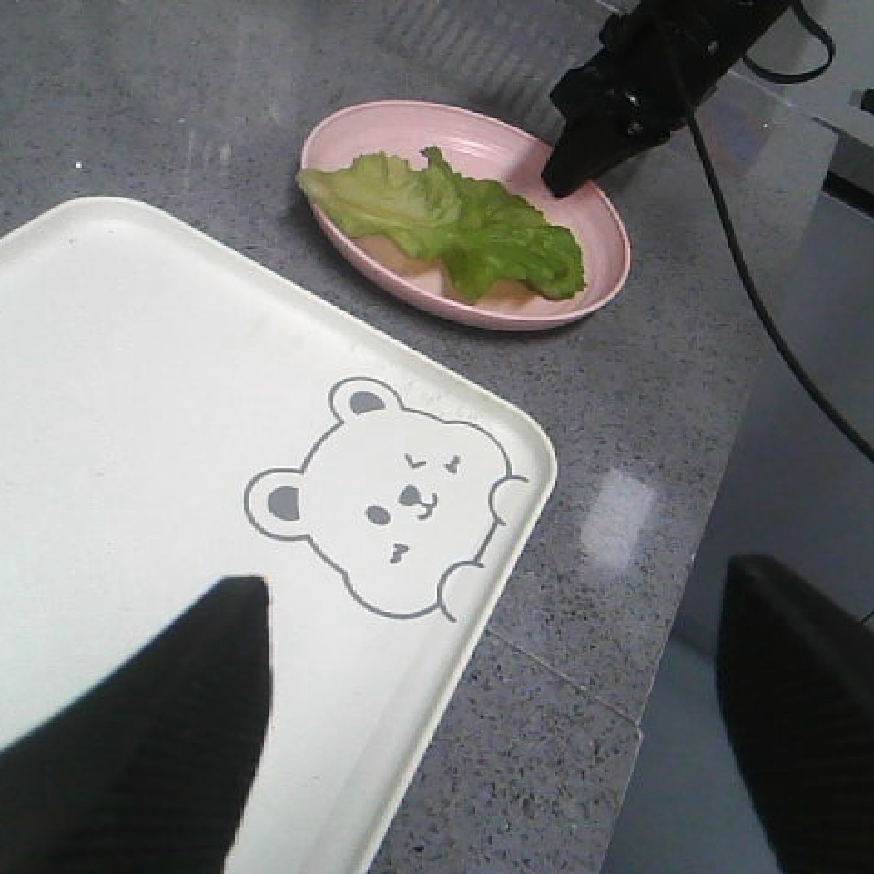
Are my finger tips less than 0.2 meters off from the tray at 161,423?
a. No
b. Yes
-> a. No
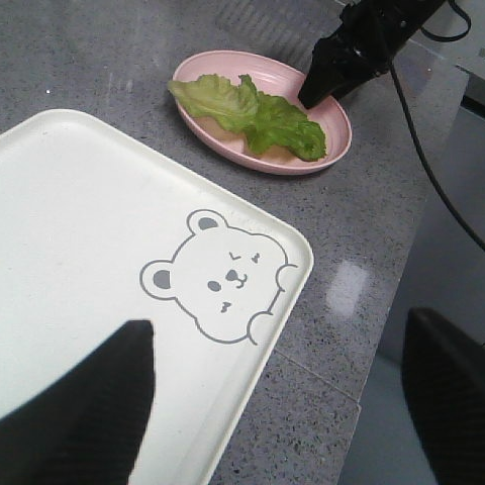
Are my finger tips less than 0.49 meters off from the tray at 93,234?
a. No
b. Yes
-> b. Yes
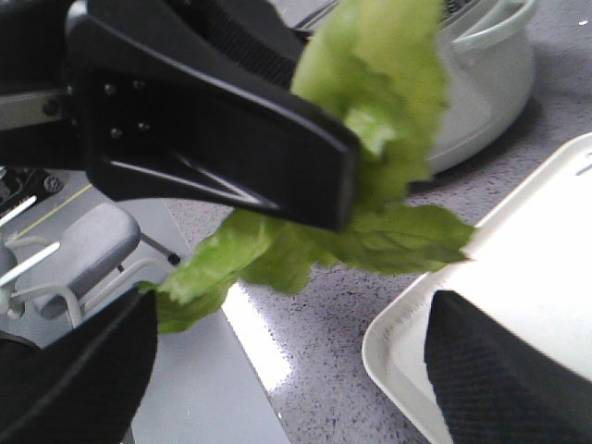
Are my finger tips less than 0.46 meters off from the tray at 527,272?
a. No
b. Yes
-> b. Yes
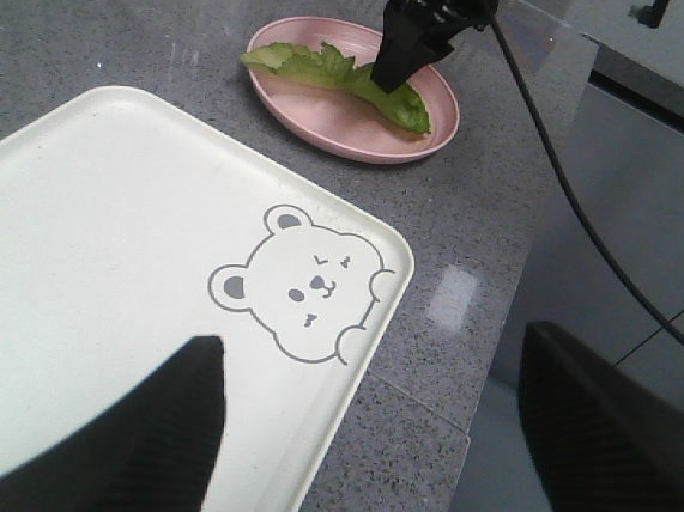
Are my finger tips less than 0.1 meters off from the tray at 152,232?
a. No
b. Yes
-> a. No
